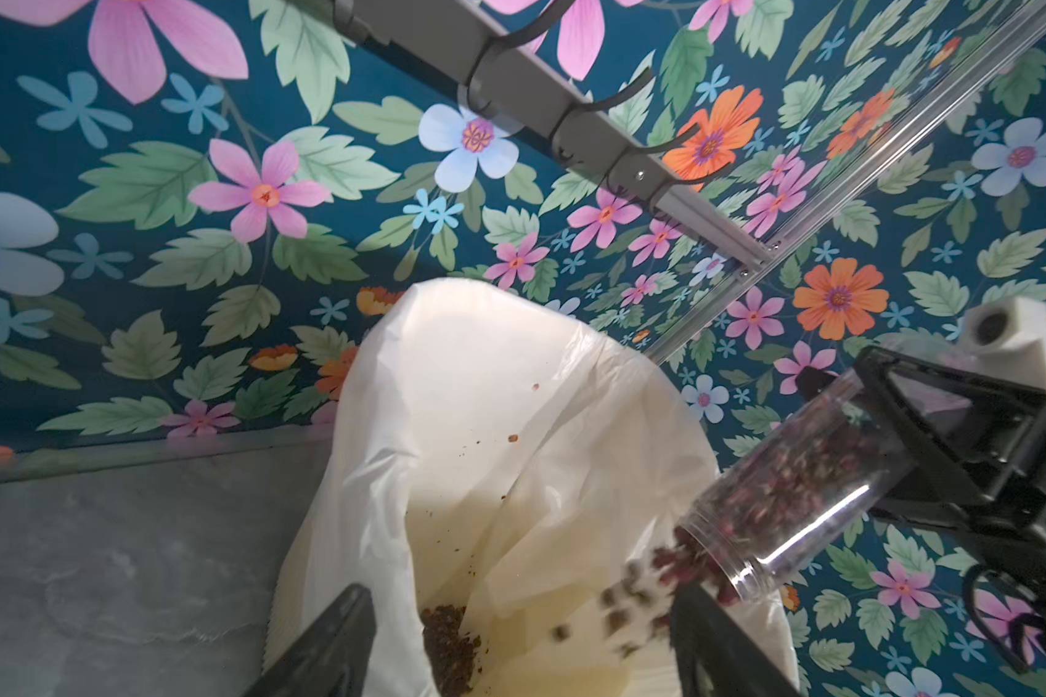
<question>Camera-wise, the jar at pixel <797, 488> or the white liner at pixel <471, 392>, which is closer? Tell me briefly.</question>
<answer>Pretty sure it's the jar.</answer>
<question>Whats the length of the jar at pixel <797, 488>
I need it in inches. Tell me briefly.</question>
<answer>4.2 inches.</answer>
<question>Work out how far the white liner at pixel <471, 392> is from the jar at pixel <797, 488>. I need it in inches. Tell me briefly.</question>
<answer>Close to 8.0 inches.</answer>
